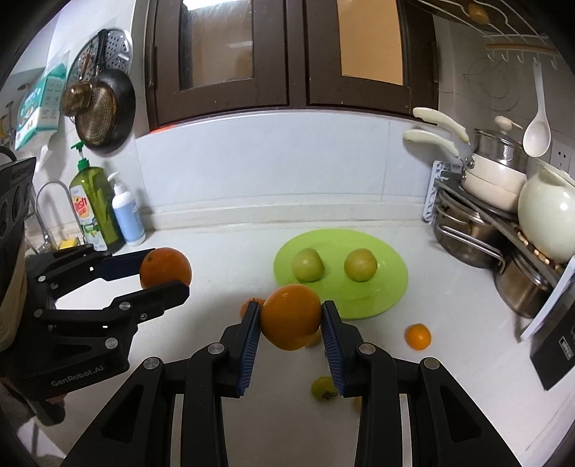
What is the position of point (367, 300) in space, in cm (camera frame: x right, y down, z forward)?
(10.8, 7.5, 29.3)

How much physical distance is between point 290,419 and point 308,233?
32.4 cm

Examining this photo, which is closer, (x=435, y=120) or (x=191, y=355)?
(x=191, y=355)

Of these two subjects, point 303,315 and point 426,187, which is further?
point 426,187

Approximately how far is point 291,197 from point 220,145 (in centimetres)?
19.6

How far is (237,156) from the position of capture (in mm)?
434

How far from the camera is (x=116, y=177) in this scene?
1.205 feet

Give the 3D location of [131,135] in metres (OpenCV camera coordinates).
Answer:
(-0.382, -0.267, 0.376)

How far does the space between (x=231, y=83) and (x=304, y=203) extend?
338 millimetres

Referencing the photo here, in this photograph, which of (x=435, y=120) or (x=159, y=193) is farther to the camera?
(x=159, y=193)

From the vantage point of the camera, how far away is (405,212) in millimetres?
497

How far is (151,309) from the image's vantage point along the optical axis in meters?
0.106

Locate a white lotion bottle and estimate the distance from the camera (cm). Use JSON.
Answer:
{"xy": [126, 211], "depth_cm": 39.6}

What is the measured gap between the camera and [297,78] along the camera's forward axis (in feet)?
1.286

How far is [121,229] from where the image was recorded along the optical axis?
0.420 m

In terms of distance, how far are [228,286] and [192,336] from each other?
0.103 metres

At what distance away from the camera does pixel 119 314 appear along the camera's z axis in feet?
0.278

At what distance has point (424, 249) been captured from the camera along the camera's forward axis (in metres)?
0.406
